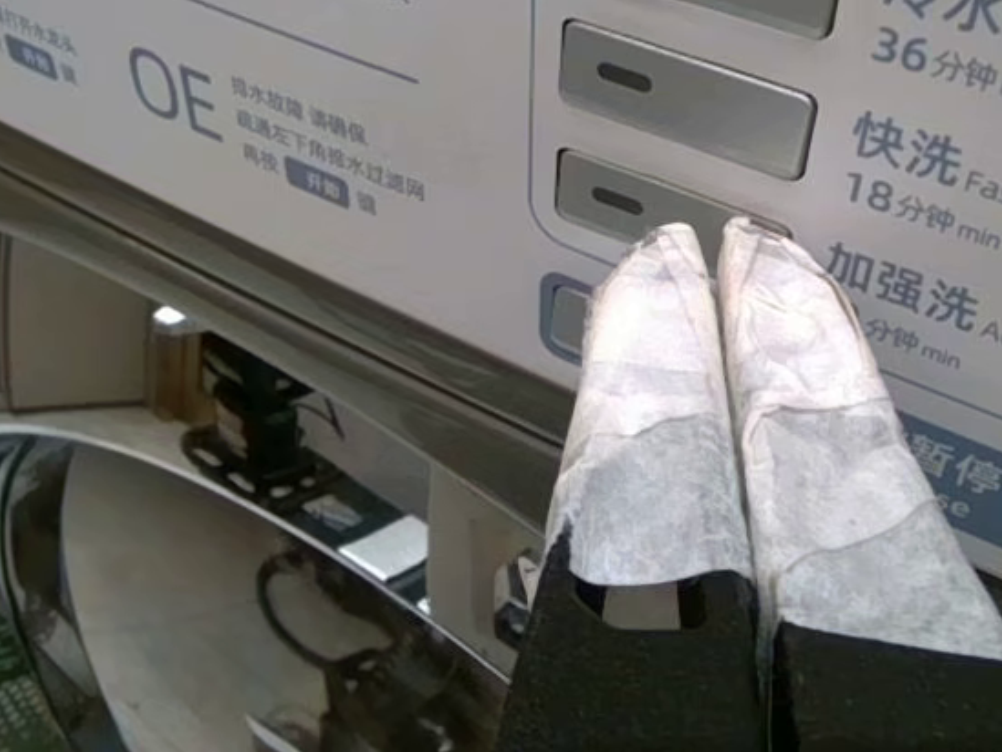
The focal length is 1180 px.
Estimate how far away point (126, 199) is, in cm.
21.9
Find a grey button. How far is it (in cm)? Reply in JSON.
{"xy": [648, 86], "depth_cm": 15.1}
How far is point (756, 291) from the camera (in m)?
0.12
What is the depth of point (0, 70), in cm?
21.7
